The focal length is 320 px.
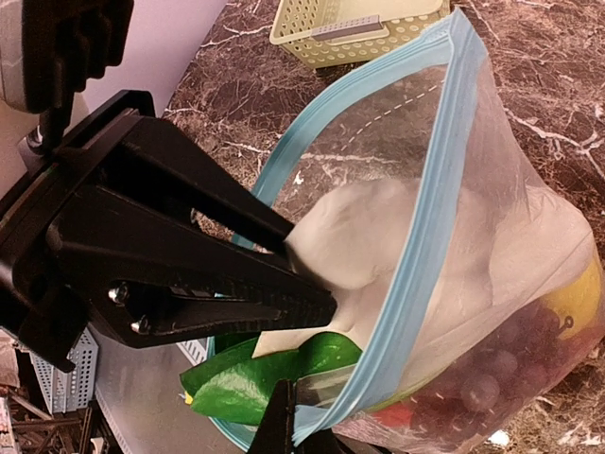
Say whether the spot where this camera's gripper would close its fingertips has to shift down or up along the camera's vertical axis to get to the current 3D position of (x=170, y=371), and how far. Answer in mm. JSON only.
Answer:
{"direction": "down", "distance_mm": 180}

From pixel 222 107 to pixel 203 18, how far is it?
29.2 centimetres

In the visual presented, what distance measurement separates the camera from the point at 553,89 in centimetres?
22.7

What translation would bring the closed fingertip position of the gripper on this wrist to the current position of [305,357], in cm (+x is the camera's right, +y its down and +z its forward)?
(0.4, -0.1, 2.5)

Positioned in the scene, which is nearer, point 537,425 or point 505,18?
point 537,425

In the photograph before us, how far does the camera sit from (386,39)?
0.982 ft

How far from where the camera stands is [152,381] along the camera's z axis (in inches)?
19.20

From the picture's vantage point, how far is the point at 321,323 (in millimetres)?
95

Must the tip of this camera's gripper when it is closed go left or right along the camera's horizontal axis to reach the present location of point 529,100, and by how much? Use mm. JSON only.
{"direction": "right", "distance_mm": 231}

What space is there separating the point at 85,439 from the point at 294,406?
908mm

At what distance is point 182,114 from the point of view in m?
0.582

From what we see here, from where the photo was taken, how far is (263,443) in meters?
0.061

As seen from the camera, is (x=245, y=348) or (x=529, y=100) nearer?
(x=245, y=348)

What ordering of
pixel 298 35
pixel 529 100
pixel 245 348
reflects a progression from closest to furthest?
pixel 245 348
pixel 529 100
pixel 298 35

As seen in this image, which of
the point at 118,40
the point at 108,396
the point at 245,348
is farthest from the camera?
the point at 108,396

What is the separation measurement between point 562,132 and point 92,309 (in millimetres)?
360

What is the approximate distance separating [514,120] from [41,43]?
1.119 ft

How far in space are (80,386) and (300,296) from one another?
80.0cm

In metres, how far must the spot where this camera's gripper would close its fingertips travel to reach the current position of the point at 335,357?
0.028

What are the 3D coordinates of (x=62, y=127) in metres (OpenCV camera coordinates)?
(-0.074, -0.032, 0.082)

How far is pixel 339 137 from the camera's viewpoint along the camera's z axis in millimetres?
362

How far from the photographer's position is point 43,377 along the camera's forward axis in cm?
61.5

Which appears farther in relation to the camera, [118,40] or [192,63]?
[192,63]

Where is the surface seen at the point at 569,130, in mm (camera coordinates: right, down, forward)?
(257, -91, 216)

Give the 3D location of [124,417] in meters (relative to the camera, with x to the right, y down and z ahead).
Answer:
(-0.355, 0.398, 0.534)

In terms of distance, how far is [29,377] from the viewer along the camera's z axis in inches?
95.69
